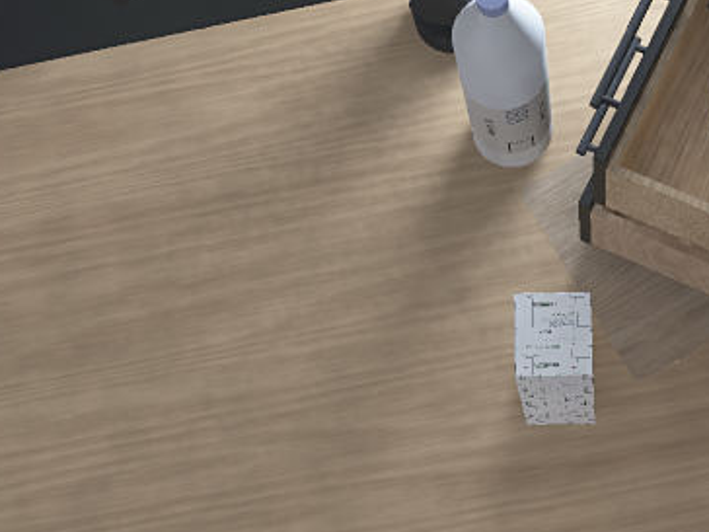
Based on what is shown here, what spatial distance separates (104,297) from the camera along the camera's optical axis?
1556 mm

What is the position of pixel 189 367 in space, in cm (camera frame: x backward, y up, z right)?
(-151.6, -10.7, -17.4)

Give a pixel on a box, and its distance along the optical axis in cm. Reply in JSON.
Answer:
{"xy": [554, 357], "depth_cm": 123.2}

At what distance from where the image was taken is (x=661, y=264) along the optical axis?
4.639 ft

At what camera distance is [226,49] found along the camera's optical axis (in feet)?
5.330

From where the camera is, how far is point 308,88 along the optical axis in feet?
5.224

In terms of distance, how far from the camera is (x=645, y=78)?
4.073ft

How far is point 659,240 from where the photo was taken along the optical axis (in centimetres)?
135.6

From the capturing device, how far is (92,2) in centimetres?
256.2

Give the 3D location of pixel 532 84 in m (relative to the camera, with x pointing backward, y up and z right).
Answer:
(-1.348, 0.175, 0.172)

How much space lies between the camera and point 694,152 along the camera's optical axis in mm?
1332
